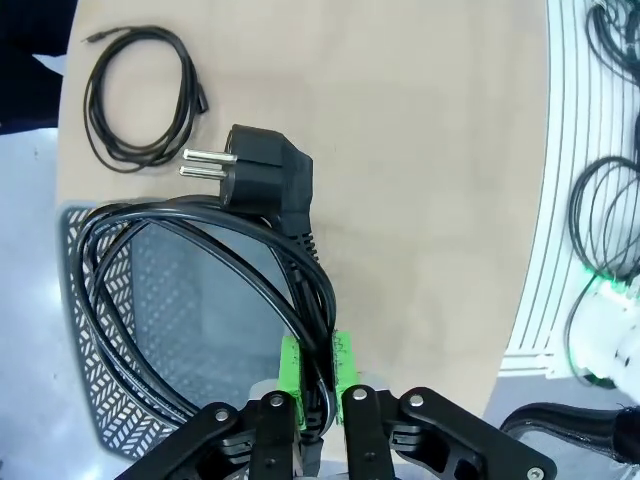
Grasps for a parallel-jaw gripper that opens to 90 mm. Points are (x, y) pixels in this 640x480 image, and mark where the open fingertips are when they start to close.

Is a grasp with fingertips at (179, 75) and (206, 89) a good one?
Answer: No

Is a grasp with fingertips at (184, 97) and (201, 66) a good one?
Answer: No

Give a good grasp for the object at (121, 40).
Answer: [[159, 98], [222, 79]]

